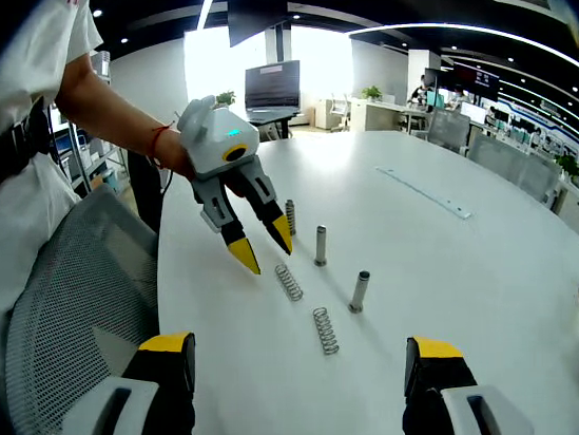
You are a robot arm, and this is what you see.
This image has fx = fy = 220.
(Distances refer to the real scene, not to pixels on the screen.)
| measured distance point [136, 260] to point [259, 343] | 25.0 centimeters |
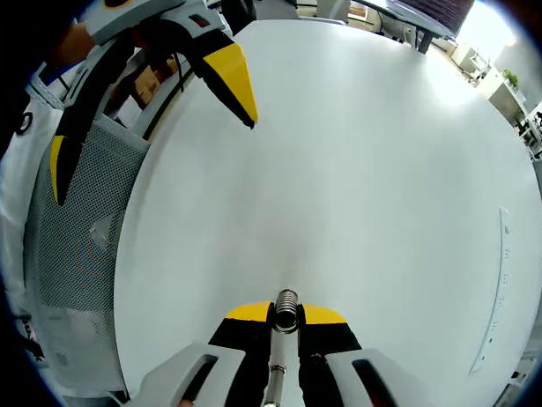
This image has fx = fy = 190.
| measured distance point [425, 119] to point [427, 282] | 22.6 centimeters |
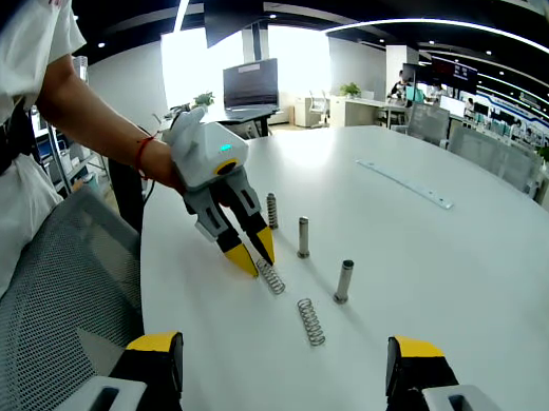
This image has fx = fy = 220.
| measured distance point [329, 177] to point [295, 87] | 448.5 centimeters |
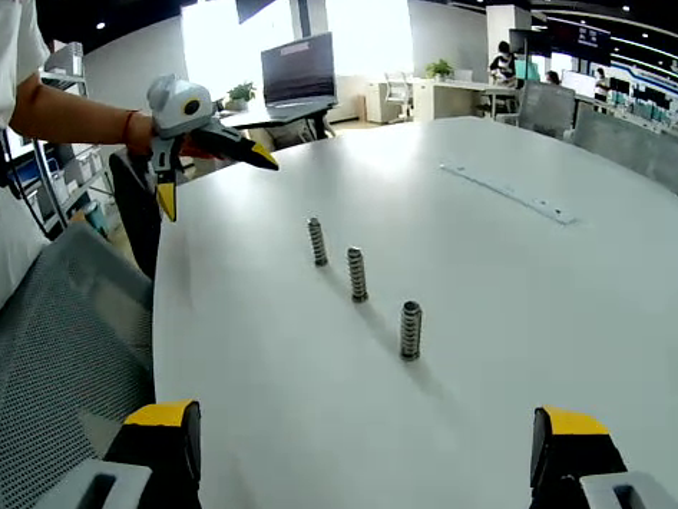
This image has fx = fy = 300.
| measured distance point [346, 70] to point [449, 184] | 437.0 centimeters |
